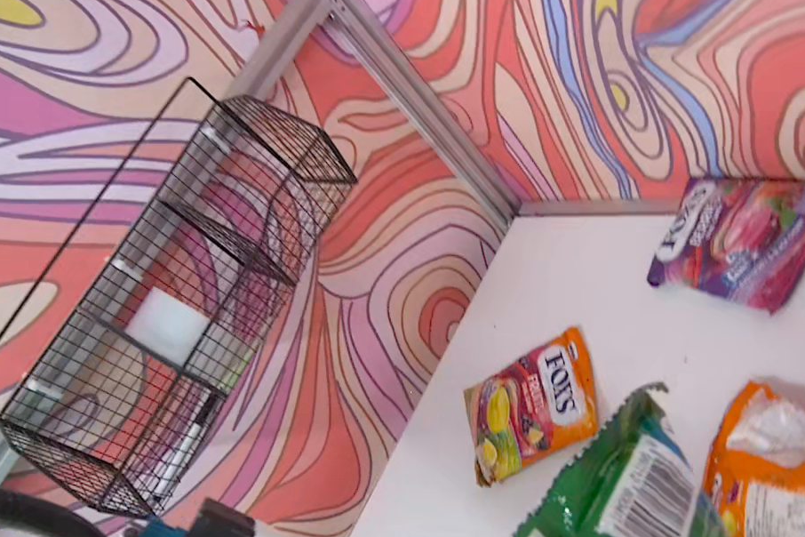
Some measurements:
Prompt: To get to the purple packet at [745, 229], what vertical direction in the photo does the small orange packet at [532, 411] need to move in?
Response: Up

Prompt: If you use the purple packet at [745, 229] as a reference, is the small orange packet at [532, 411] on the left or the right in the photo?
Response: Left

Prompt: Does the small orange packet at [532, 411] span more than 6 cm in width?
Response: Yes

